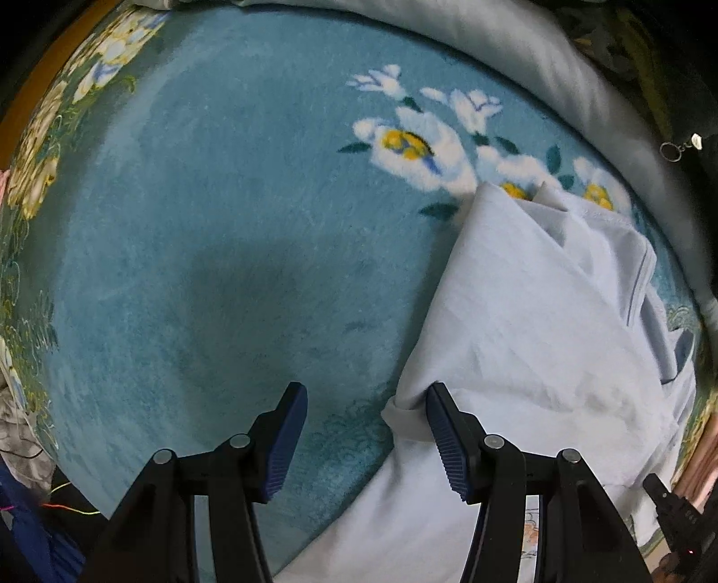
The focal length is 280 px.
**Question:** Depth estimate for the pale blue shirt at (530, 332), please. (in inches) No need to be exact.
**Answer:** 5 inches

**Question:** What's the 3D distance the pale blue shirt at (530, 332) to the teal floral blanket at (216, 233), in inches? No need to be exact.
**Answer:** 7 inches

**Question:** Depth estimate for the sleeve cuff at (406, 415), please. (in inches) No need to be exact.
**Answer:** 5 inches

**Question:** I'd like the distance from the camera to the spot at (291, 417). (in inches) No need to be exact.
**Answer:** 4 inches

